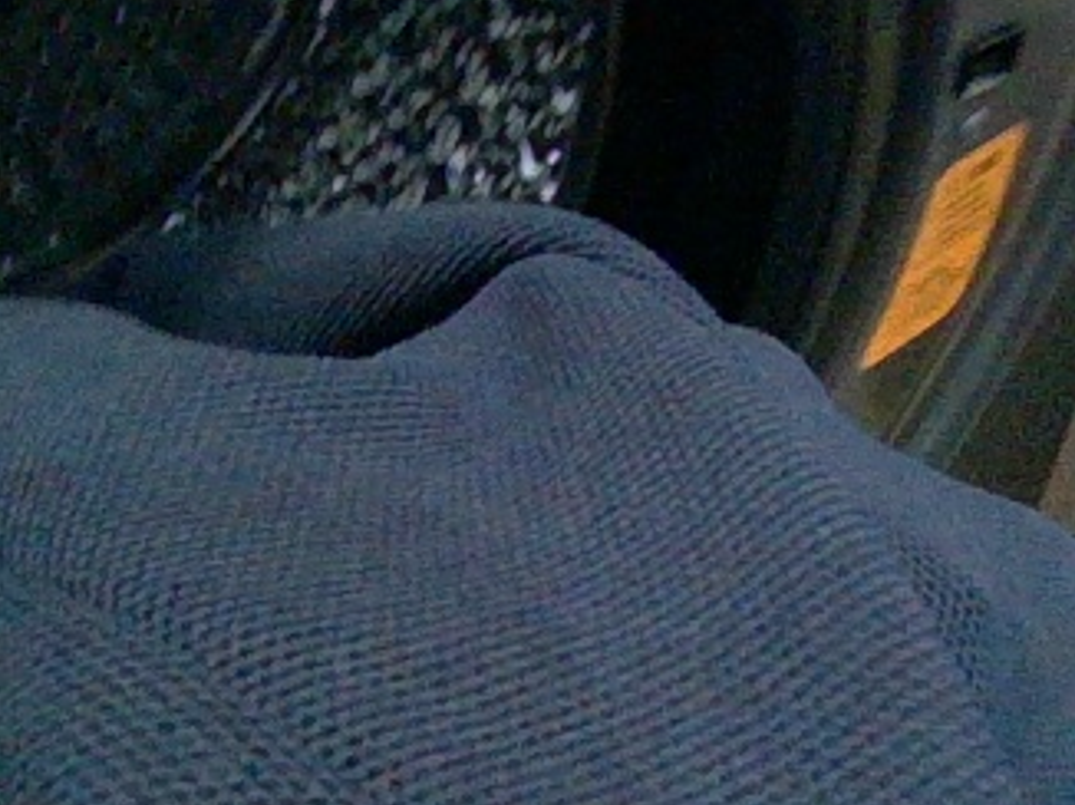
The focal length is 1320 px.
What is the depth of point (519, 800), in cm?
6.0
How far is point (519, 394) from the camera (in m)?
0.084
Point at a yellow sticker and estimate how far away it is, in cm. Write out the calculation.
Position in the image: (971, 196)
Endpoints: (907, 346), (996, 136)
Size in the image = sqrt((996 - 907)^2 + (346 - 136)^2) = 228 px
Physical size: about 5.9 cm
Distance = focal length * physical size / size in the image = 1320 * 5.9 / 228 = 34.2 cm
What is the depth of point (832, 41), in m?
0.272
